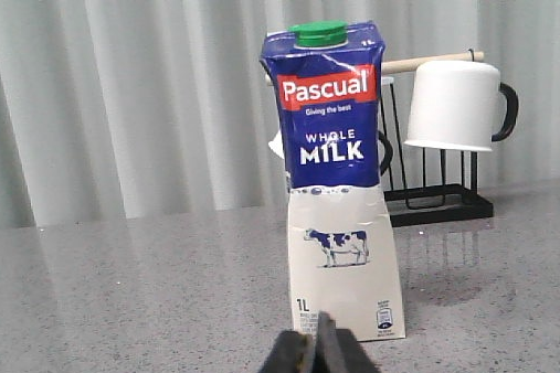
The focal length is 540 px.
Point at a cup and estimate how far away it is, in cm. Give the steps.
Location: (453, 104)
Opposite edges: (459, 149), (468, 62)
Apparent span = √((468 − 459)² + (149 − 62)²) = 87 px
Real span ≈ 8.6 cm
Depth = focal length × real span / apparent span = 540 × 8.6 / 87 = 53.4 cm
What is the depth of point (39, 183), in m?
0.780
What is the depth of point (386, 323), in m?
0.356
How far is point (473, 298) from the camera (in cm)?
41.3
